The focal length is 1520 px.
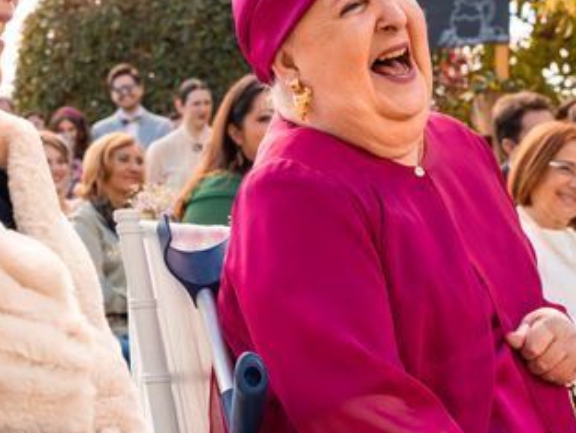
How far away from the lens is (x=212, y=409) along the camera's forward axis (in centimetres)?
333

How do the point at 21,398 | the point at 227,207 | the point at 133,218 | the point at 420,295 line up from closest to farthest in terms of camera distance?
the point at 21,398
the point at 420,295
the point at 133,218
the point at 227,207

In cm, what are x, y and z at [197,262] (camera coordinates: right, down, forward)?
(-19, 10, 326)

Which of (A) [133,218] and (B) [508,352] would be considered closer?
(B) [508,352]

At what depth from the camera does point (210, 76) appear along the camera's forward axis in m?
19.3

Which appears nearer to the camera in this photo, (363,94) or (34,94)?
(363,94)

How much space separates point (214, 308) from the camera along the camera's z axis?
3195 mm

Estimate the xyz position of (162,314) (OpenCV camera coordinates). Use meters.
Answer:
(-0.29, 0.22, 3.50)

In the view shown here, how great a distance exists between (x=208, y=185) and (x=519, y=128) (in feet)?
7.78

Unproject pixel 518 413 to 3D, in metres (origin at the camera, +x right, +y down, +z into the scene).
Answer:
(0.44, 0.38, 2.96)

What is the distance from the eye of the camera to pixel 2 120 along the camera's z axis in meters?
2.44

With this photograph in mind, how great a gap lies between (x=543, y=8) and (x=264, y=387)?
1440 centimetres

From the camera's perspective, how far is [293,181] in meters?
2.89

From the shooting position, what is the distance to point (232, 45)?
1940 centimetres

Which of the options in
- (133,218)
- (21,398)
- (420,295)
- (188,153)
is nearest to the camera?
(21,398)

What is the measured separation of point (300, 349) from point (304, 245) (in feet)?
0.63

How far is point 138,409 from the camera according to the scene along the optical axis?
231 centimetres

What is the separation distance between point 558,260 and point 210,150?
5.14ft

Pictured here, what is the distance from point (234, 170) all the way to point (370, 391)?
366 centimetres

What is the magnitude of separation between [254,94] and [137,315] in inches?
111

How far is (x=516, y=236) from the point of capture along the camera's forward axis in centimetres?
317

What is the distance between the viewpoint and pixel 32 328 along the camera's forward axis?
6.75 ft
